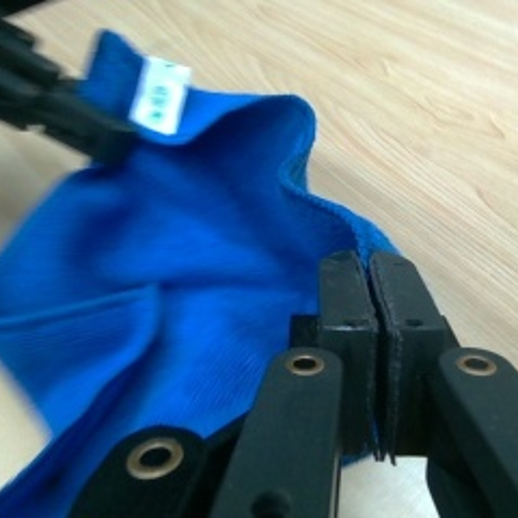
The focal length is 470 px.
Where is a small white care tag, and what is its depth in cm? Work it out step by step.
Position in the image: (165, 80)
Edge pixels: (152, 128), (170, 61)
Size in pixels = √((170 − 152)² + (128 − 61)²) = 69 px
Actual size ≈ 3.3 cm
Depth = focal length × actual size ÷ size in pixels = 470 × 3.3 ÷ 69 = 22.5 cm
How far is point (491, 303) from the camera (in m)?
0.228
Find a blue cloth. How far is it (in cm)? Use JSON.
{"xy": [147, 281], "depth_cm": 23.1}
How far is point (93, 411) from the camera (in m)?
0.197
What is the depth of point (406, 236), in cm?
25.5
